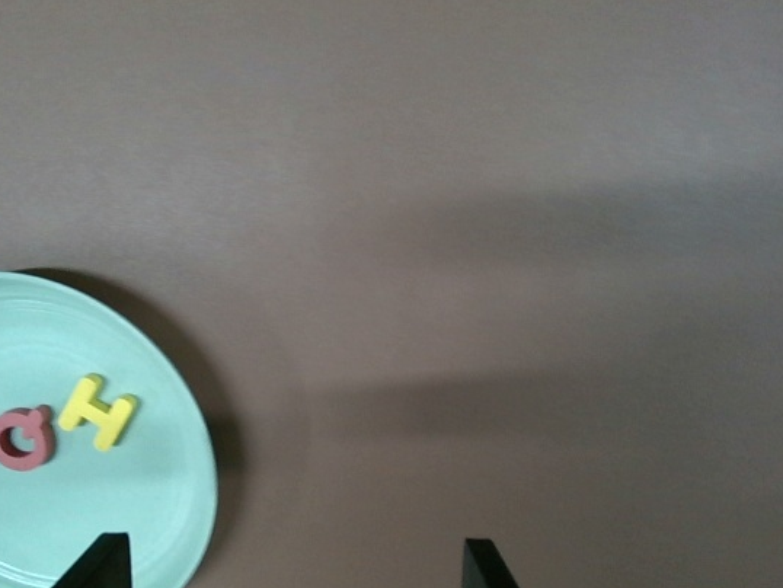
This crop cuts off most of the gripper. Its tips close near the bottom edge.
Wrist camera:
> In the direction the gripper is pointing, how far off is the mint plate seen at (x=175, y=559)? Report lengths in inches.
4.9
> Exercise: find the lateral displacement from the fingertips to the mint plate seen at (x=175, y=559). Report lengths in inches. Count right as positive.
-2.8
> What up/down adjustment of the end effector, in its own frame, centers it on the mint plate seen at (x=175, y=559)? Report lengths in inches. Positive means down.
2.2
